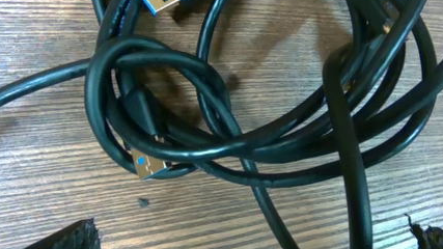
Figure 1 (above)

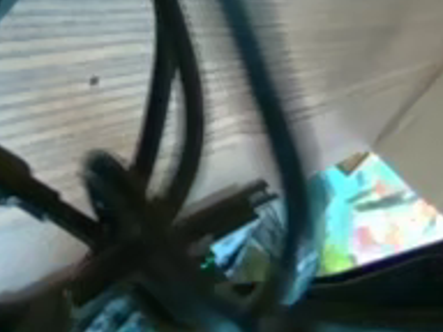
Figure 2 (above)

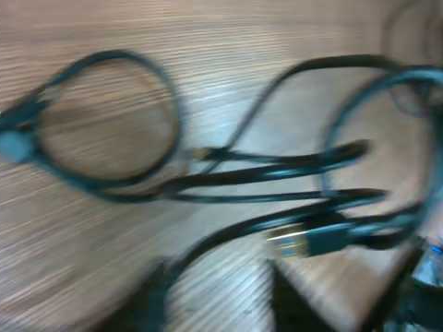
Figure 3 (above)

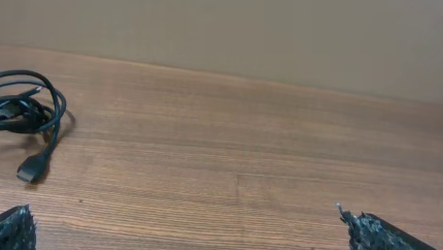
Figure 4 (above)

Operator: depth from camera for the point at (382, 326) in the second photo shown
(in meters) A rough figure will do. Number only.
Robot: 0.14
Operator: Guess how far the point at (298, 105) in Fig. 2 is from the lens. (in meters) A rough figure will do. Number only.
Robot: 0.54
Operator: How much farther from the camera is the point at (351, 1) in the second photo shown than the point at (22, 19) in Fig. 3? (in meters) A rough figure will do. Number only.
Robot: 0.26
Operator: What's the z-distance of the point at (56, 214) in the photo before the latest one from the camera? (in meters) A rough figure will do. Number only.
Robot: 0.18
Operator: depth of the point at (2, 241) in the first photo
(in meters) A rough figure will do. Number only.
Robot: 0.15
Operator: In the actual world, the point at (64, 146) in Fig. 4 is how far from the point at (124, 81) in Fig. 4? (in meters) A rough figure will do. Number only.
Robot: 0.19
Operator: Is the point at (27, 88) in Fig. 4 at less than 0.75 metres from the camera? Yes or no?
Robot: Yes
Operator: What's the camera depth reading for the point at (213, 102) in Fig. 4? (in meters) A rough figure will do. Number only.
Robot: 0.53
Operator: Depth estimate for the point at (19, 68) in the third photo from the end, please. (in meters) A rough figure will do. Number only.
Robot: 0.24
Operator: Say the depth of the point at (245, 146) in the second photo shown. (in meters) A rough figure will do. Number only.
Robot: 0.53
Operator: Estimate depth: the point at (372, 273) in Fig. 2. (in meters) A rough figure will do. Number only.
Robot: 0.17
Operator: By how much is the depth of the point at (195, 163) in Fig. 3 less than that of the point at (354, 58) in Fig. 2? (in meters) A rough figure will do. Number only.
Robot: 0.31
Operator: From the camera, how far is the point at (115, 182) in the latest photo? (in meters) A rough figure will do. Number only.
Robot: 0.34
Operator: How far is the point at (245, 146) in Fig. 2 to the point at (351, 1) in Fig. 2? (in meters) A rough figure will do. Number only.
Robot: 0.13
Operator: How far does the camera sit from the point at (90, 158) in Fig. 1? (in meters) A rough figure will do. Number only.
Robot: 0.16
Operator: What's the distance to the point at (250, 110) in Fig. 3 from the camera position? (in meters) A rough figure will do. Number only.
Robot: 0.29
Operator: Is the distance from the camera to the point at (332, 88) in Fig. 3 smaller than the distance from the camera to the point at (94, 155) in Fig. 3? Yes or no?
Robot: No
